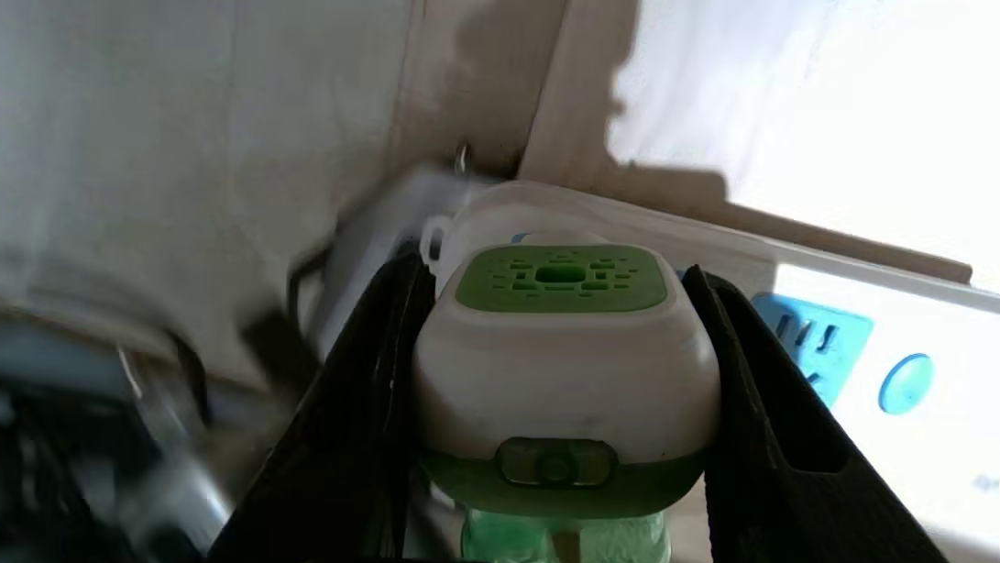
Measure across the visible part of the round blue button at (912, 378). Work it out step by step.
True size ≈ 2.2 cm
Edge pixels: (882, 409), (932, 359)
Apparent size = √((932 - 882)² + (409 - 359)²) = 71 px
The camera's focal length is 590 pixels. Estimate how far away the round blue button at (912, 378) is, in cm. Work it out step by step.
Distance from the camera = focal length × true size / apparent size = 590 × 2.2 / 71 = 18.3 cm
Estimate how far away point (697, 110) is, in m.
0.195
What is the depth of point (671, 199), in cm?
20.7
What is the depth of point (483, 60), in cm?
20.4
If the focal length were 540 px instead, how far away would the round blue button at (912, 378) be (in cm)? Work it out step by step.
Distance from the camera = focal length × true size / apparent size = 540 × 2.2 / 71 = 16.7 cm
